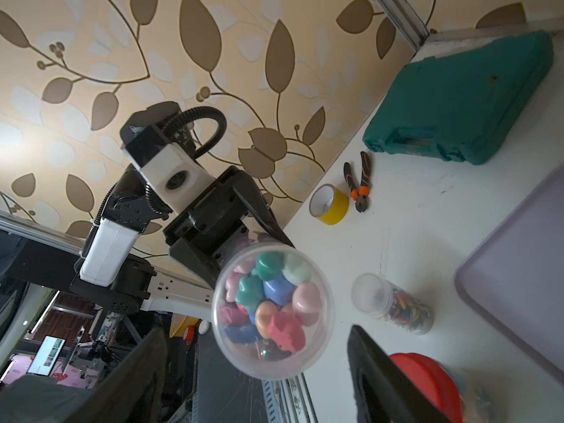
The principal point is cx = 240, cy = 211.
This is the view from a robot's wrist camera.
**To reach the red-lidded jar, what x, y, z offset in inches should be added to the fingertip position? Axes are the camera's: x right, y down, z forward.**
(7.5, 4.5, 5.3)

